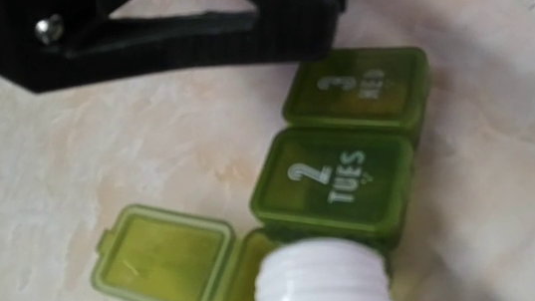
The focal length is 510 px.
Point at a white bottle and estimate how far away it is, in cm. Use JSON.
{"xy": [322, 287], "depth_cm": 8.8}
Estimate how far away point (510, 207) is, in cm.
12.9
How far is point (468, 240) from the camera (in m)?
0.128
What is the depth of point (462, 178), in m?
0.140
